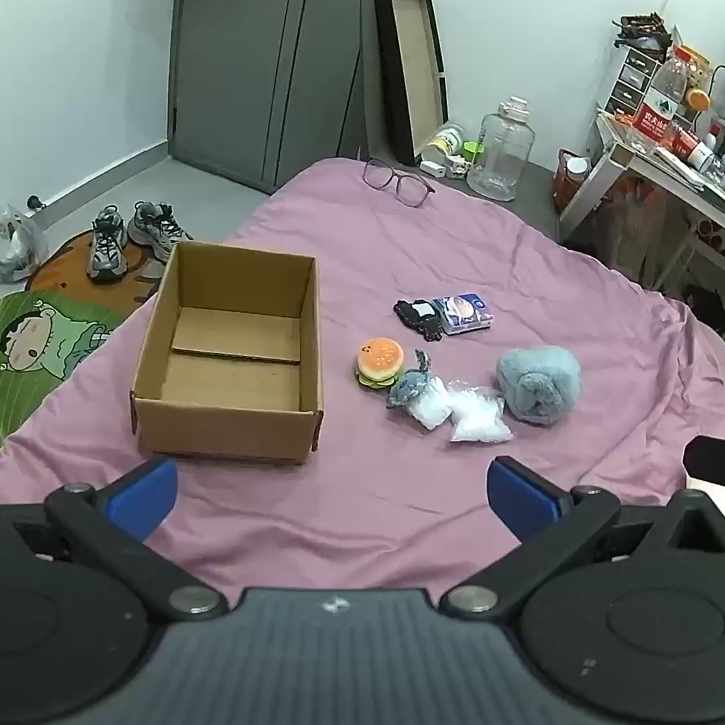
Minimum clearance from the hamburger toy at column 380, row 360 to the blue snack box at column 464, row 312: 4 inches
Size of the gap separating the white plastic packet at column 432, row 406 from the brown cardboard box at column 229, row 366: 4 inches
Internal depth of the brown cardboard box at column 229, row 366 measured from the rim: 4 inches
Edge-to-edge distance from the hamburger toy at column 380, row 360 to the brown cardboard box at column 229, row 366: 2 inches
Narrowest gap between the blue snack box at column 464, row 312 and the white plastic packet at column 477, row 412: 3 inches
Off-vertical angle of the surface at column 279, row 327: 87 degrees
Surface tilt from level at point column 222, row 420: 89 degrees
